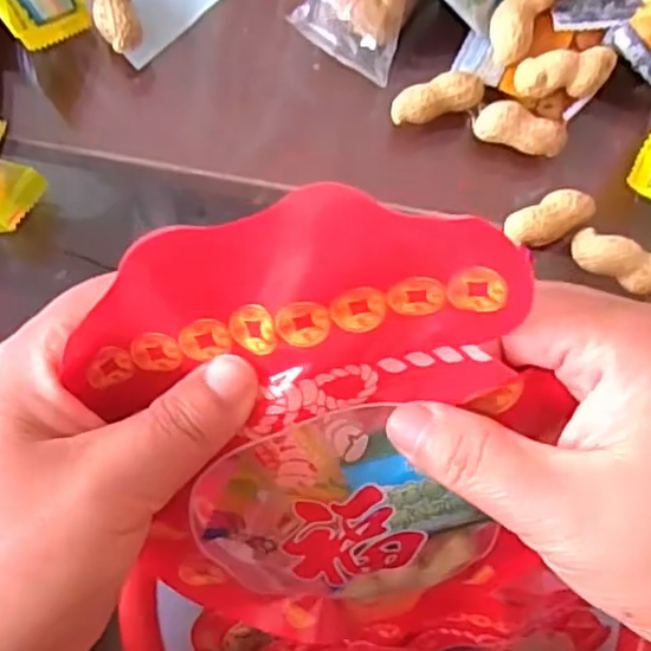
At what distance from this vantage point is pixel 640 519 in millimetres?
181

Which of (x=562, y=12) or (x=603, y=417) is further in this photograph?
(x=562, y=12)

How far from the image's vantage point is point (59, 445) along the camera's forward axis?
0.180 m

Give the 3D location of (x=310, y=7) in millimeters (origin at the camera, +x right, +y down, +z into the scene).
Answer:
(-8, -120, 312)

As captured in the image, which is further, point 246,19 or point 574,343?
point 246,19

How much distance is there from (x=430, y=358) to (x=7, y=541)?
0.401ft

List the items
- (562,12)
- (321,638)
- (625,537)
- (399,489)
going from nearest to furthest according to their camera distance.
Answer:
1. (625,537)
2. (399,489)
3. (321,638)
4. (562,12)

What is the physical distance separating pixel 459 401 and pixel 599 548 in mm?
55

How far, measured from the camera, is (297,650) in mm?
455

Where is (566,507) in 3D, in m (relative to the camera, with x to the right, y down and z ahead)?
(0.061, 0.048, 0.188)

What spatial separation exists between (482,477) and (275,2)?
22.5cm

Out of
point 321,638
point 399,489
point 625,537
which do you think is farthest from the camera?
point 321,638

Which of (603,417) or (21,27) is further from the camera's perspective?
(21,27)

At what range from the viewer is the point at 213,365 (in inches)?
7.91

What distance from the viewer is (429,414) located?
213 mm

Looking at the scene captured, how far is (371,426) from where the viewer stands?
0.722 feet

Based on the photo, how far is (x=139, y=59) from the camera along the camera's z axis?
0.322 m

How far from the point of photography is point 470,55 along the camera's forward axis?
32.0 cm

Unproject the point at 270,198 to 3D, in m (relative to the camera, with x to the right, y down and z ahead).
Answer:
(-0.025, -0.050, 0.315)

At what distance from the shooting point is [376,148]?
33.0cm

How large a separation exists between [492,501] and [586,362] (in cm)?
4.3

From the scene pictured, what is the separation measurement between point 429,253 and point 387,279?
12mm

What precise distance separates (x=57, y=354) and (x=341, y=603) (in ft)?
0.544
